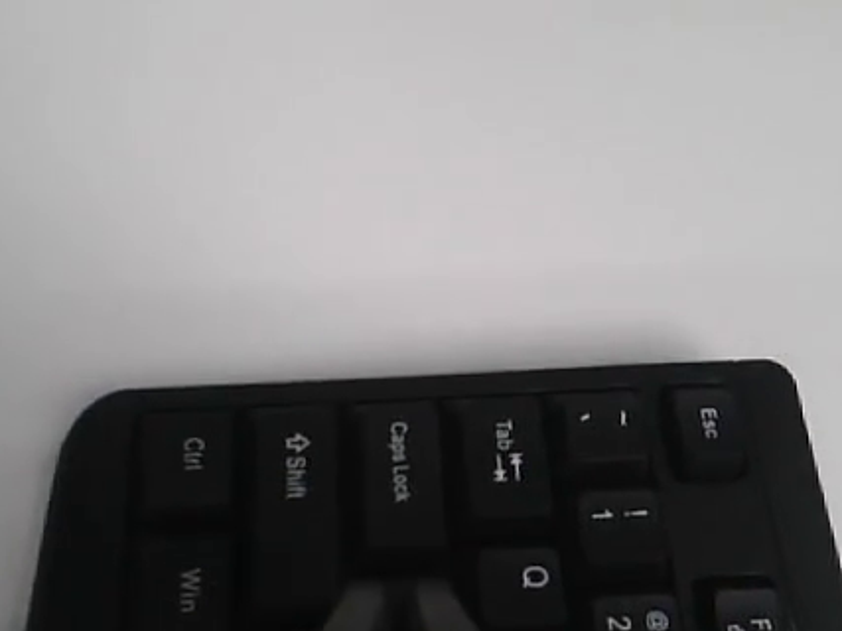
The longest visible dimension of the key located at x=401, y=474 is 1 in.
